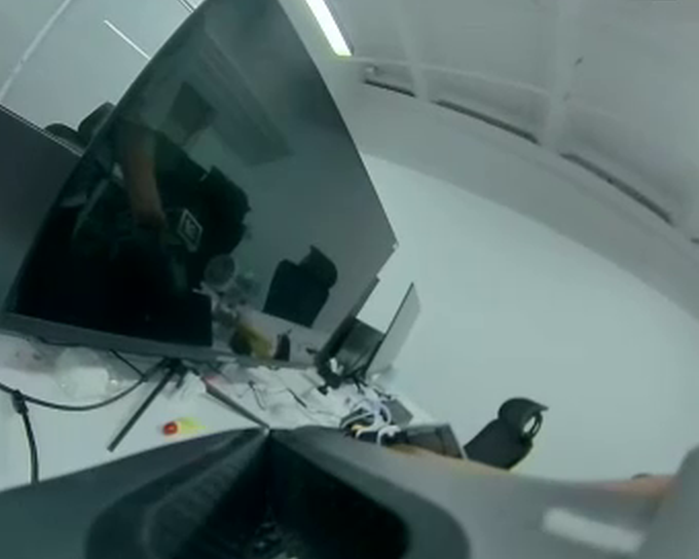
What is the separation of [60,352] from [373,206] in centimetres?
54.4

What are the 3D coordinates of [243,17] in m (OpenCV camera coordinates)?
(-0.074, -0.221, 0.200)

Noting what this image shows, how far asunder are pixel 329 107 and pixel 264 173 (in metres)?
0.116

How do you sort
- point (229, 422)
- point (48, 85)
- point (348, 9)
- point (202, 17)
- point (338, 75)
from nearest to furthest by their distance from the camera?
point (202, 17)
point (229, 422)
point (48, 85)
point (348, 9)
point (338, 75)

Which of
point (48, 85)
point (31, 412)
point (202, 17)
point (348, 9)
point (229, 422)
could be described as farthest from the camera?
point (348, 9)

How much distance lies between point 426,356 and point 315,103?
2.614 meters

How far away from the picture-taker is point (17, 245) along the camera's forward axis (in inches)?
8.40

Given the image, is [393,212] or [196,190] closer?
[196,190]

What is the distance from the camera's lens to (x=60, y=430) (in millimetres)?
216

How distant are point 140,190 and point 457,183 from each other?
3.324 meters

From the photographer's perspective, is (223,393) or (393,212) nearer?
(223,393)

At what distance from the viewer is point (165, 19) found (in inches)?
68.51

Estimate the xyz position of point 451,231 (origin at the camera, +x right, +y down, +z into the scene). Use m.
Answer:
(0.976, -0.452, 2.996)

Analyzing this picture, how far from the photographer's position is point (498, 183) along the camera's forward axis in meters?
3.047

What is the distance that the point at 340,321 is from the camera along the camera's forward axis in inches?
28.79

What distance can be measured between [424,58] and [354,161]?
337.7 cm

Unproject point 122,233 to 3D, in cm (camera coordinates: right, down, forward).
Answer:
(-19.2, -4.1, 21.5)

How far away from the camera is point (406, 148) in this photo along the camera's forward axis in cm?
342.4

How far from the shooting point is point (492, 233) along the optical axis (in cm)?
290.2

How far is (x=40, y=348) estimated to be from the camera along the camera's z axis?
0.269 metres

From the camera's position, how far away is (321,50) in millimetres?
3217

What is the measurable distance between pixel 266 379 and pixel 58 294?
0.617 metres

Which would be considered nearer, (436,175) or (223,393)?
(223,393)
